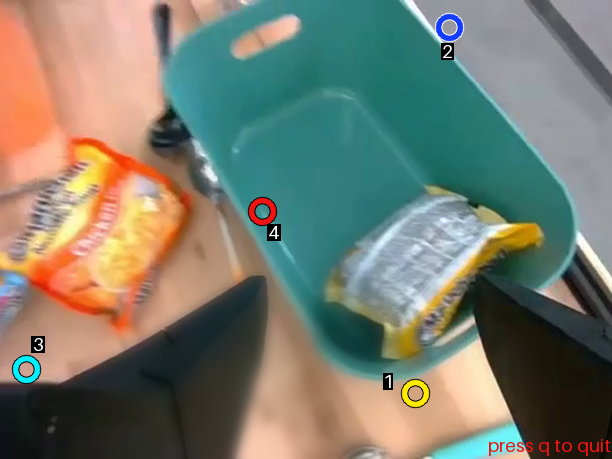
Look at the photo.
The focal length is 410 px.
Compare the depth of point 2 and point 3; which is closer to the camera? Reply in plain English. The closer one is point 3.
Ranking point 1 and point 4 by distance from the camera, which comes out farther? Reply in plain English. Point 4.
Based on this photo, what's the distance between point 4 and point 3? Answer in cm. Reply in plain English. I'd say 22.4 centimeters.
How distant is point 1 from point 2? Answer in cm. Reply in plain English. 158.3 centimeters
